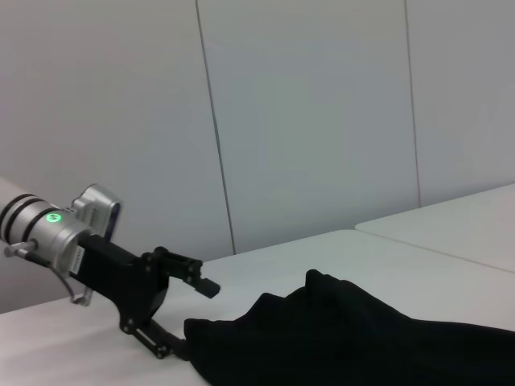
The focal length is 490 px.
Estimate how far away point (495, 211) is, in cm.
86.7
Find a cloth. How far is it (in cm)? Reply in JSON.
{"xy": [327, 334], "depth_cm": 46.0}
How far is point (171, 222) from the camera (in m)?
0.833
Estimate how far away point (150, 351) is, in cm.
50.8
